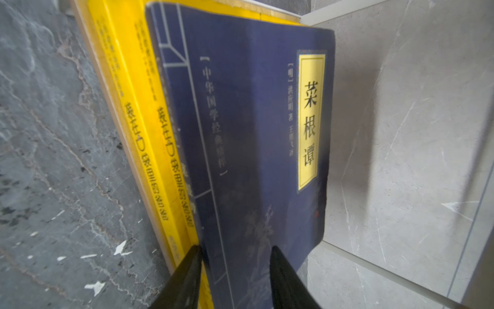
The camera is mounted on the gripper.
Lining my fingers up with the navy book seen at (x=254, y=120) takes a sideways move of 1.1 centimetres to the right.
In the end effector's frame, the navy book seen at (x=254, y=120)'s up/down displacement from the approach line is 6.1 centimetres up.
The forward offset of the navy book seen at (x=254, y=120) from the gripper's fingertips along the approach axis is 3.0 centimetres.
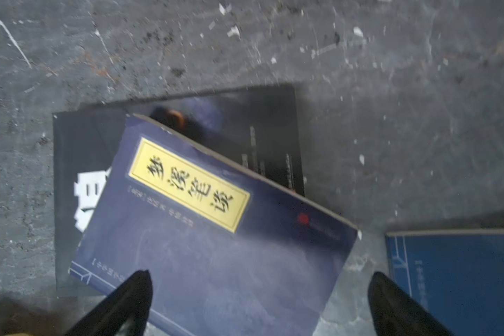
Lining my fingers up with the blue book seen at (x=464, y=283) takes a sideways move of 14.8 centimetres to the right.
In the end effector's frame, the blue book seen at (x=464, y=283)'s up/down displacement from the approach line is 6.8 centimetres down.
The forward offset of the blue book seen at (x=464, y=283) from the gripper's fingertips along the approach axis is 4.5 centimetres.
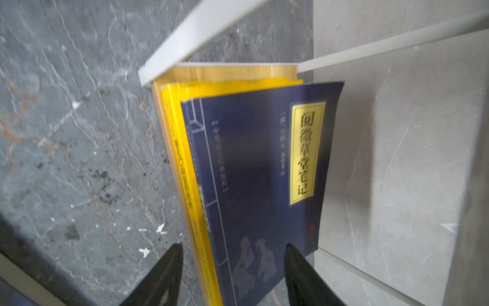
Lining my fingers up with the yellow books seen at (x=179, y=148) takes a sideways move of 4.1 centimetres to the left.
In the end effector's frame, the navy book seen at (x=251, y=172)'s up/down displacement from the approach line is 1.6 centimetres up.
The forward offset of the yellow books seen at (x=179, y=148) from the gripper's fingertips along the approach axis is 6.3 centimetres.
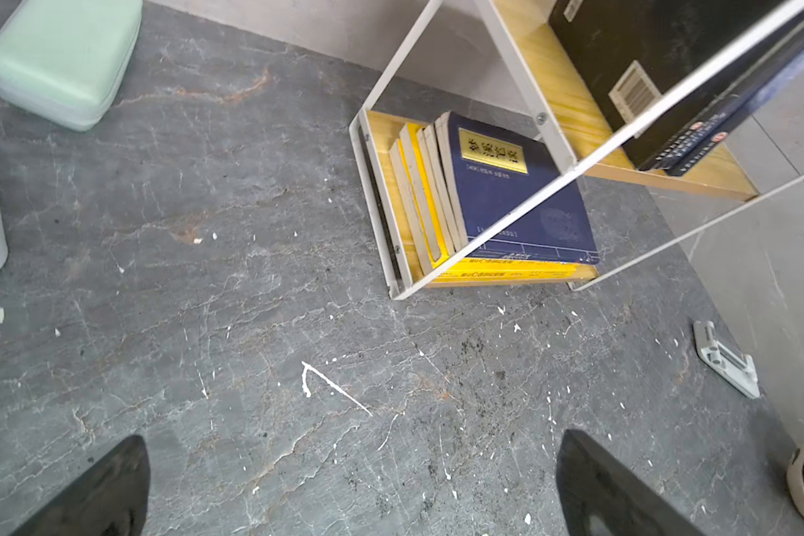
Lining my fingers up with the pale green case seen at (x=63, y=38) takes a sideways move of 22.2 centimetres to the left.
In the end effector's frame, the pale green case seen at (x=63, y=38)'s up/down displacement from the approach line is 6.7 centimetres up.
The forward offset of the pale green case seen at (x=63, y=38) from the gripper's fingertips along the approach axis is 28.8 centimetres.
